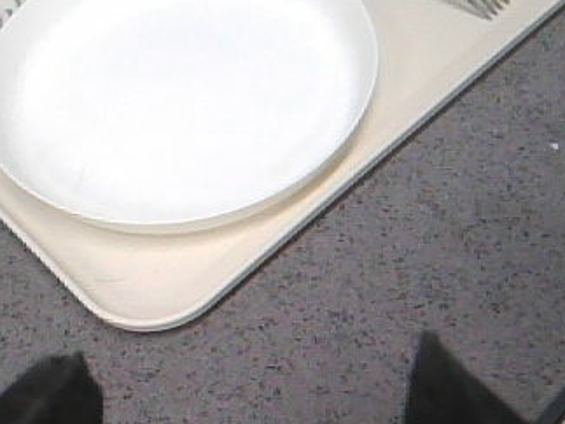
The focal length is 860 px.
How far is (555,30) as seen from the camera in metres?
0.413

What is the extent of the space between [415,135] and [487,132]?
0.031 meters

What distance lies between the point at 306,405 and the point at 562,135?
6.50 inches

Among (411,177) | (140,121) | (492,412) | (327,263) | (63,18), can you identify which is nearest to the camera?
(492,412)

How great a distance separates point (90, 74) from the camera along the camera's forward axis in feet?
1.365

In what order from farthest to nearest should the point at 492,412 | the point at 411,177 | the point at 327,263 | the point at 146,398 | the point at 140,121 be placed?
1. the point at 140,121
2. the point at 411,177
3. the point at 327,263
4. the point at 146,398
5. the point at 492,412

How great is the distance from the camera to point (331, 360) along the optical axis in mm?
322

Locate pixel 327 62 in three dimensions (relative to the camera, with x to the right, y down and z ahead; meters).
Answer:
(0.021, -0.070, 0.403)

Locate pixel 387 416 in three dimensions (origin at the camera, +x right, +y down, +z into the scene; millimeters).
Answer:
(37, 73, 307)

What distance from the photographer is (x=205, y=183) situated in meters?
0.369

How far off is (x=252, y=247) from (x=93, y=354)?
76 millimetres

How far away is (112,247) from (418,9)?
19.2 cm

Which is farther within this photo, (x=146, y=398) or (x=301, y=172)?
(x=301, y=172)

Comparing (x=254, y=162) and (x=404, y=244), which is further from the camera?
(x=254, y=162)

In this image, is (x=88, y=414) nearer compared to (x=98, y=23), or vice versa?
(x=88, y=414)

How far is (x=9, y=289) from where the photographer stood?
0.350 meters

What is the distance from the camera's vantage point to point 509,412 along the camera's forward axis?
100mm

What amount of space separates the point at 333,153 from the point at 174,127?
0.079 m

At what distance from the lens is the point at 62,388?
0.103 m

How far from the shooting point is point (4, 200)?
0.373m

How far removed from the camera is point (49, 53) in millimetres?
425

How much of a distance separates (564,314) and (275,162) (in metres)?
0.132

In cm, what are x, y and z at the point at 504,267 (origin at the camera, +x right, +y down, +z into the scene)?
(8.7, 2.2, 34.0)
